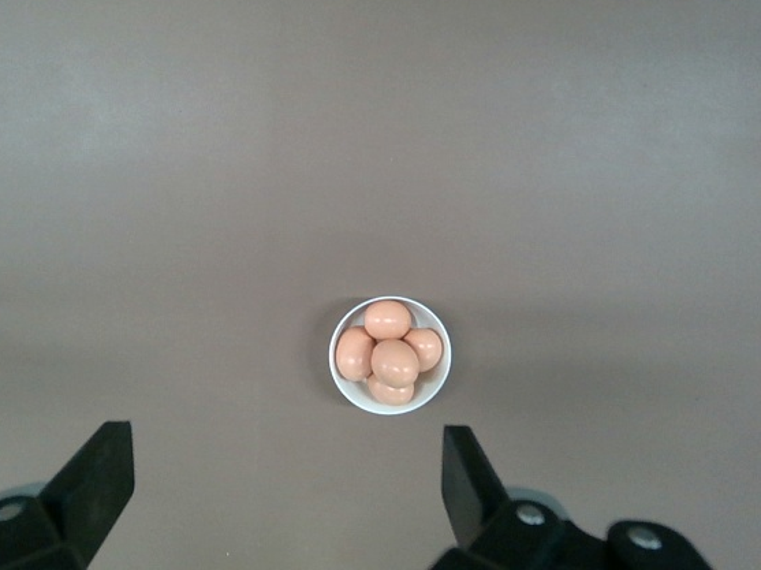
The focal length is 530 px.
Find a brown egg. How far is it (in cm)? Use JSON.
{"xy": [422, 341], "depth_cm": 52.0}
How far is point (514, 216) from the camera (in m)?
0.55
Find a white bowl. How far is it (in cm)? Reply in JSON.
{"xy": [428, 384], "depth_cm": 53.1}
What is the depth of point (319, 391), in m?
0.57
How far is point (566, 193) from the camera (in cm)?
54.3
